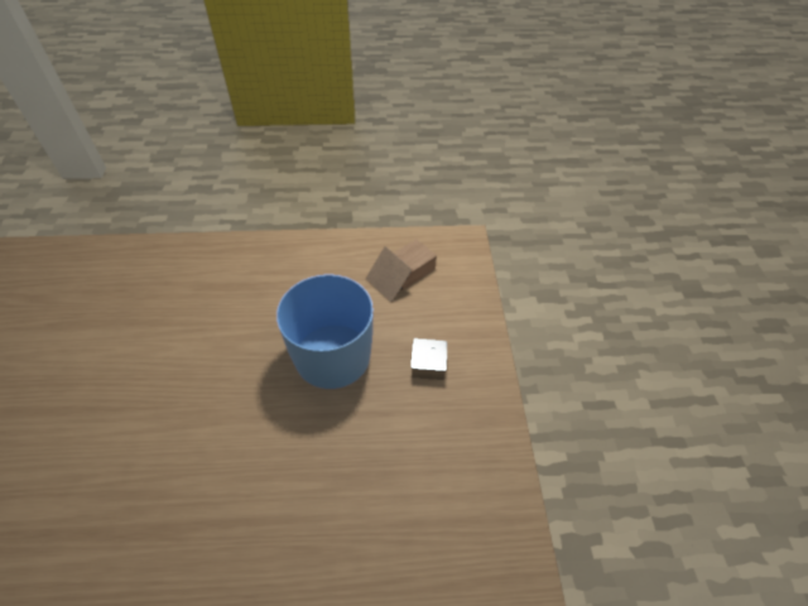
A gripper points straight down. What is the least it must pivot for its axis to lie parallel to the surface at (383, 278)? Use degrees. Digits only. 41
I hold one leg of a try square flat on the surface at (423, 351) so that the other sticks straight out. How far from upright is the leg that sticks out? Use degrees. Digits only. 1
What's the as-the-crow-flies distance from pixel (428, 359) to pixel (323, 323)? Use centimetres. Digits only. 25.7
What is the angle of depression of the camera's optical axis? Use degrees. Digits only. 52
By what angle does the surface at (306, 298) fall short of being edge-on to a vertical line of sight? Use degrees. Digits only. 2
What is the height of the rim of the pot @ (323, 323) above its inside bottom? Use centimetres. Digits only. 15.9
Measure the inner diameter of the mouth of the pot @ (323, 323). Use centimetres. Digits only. 18.0
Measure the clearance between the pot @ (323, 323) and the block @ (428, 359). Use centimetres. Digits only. 8.7
